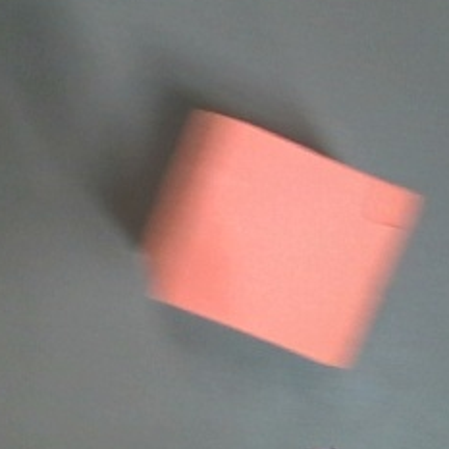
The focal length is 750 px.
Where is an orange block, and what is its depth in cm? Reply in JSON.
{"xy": [276, 243], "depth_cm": 22.6}
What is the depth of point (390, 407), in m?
0.296
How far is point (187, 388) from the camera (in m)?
0.290
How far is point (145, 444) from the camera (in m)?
0.292
